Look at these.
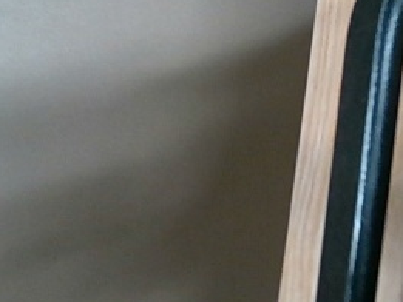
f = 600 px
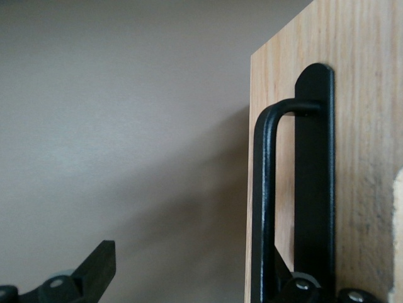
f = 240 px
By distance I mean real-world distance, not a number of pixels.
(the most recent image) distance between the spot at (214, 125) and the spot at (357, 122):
10.3 inches
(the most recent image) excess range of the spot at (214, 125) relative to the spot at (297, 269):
9.0 inches
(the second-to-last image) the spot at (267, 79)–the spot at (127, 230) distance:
4.9 inches
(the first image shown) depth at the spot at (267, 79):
14.7 inches
